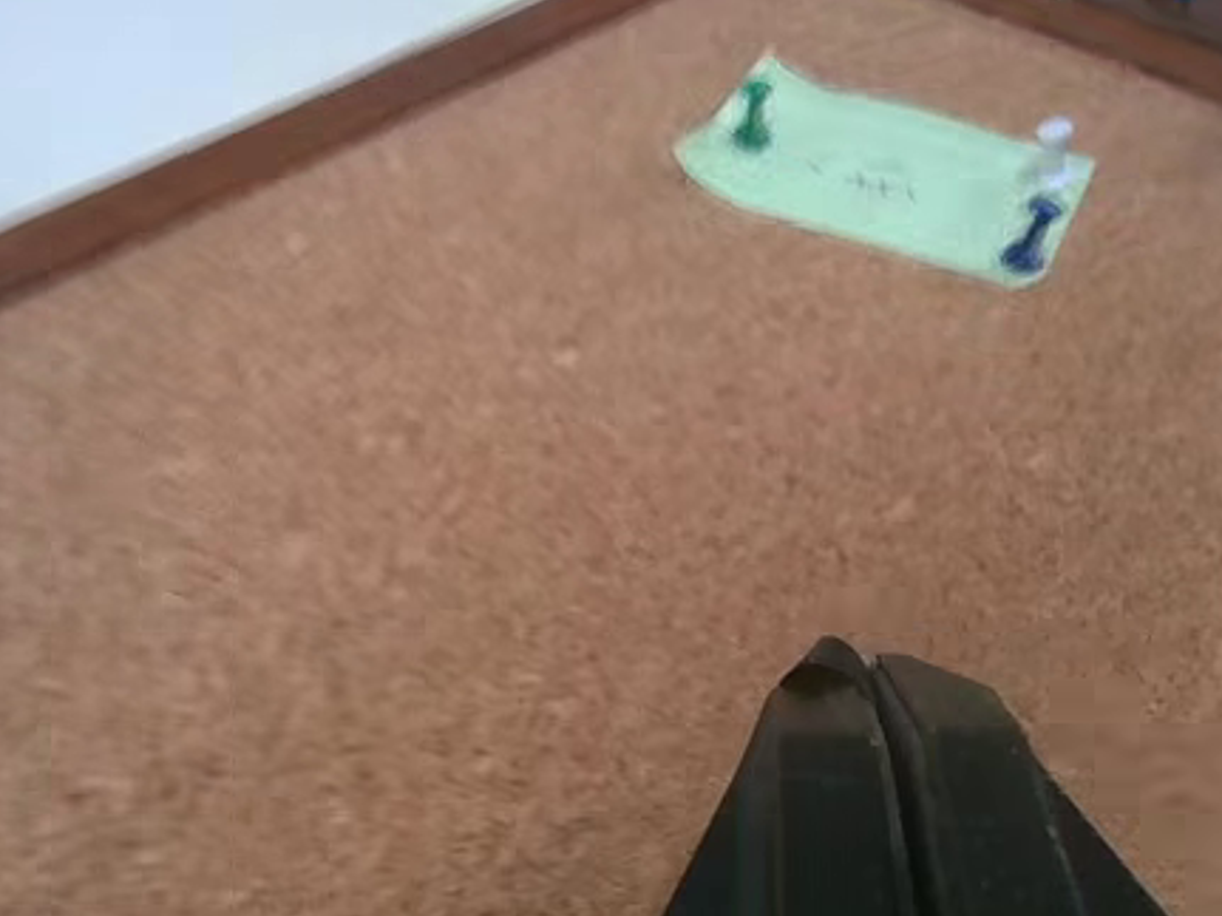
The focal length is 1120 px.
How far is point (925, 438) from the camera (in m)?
0.175
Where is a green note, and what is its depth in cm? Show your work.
Pixel: (880, 174)
Edges: (712, 118), (1063, 231)
Size in the image = sqrt((1063 - 712)^2 + (231 - 118)^2) = 369 px
Actual size ≈ 7.7 cm
Depth = focal length * actual size / size in the image = 1120 * 7.7 / 369 = 23.4 cm
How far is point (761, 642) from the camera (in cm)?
14.8
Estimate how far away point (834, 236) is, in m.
0.209
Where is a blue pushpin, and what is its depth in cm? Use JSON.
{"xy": [1019, 259], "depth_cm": 20.7}
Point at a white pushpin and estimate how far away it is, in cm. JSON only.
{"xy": [1050, 168], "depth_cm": 22.9}
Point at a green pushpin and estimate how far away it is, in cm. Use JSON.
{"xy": [755, 134], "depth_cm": 22.9}
